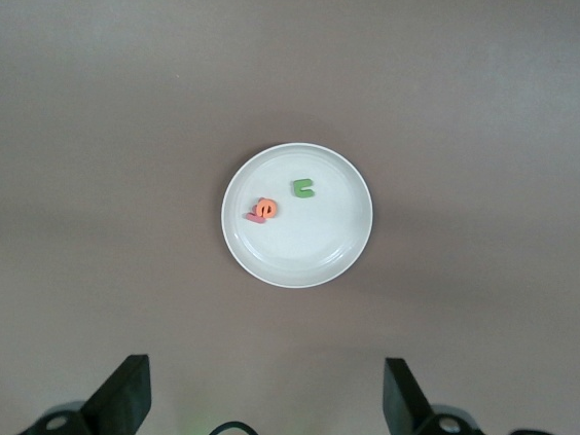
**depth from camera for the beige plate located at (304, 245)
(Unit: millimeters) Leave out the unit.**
555

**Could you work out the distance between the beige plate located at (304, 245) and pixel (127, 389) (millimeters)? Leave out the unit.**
433

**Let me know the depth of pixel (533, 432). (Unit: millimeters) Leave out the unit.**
98

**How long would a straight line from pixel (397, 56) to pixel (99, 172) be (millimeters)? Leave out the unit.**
407

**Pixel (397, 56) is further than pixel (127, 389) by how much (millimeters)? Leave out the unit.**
361

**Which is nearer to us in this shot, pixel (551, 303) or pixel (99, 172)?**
pixel (99, 172)

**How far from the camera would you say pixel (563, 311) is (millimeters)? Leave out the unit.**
605

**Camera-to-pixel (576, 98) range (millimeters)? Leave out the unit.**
513

